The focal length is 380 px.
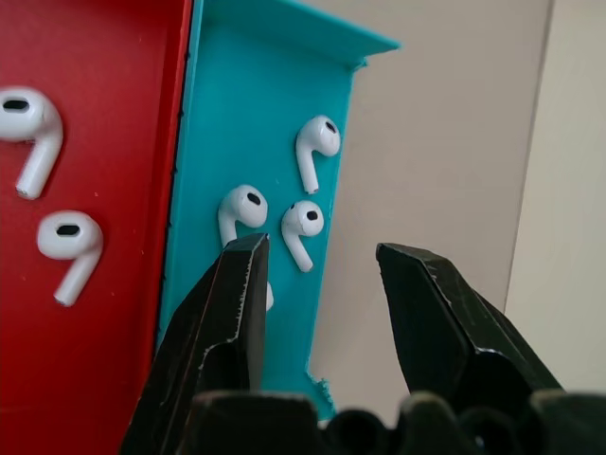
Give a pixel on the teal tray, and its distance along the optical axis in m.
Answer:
[257,114], 0.156 m

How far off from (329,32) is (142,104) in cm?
7.7

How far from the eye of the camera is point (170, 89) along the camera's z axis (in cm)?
11.9

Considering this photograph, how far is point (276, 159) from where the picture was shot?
0.163 m

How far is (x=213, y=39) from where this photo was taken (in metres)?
0.141

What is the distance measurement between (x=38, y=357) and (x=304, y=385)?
110 millimetres

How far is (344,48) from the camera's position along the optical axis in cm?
16.0

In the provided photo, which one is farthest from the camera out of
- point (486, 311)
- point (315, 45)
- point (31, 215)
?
point (315, 45)

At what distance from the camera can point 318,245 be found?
17.6cm

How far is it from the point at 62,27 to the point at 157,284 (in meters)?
0.088

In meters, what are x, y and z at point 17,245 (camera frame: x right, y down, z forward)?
(-0.090, 0.006, 0.119)

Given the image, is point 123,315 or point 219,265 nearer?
point 219,265

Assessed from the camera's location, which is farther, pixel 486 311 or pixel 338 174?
pixel 338 174

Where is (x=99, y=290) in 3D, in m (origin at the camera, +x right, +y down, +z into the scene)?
(-0.070, 0.022, 0.132)

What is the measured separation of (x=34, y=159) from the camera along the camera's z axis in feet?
0.377

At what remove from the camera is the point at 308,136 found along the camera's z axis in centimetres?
16.3

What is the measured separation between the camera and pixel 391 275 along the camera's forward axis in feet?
0.310

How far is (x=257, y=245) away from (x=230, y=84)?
86 mm
